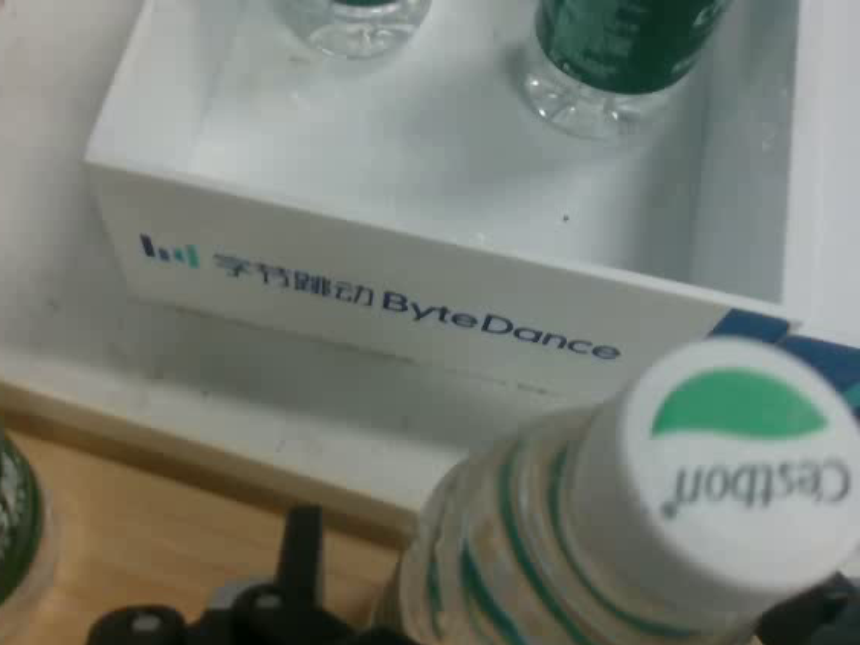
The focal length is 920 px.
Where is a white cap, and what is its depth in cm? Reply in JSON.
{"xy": [715, 480], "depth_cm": 10.8}
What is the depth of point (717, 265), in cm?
30.9
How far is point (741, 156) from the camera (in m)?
0.312
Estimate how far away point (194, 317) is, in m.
0.324
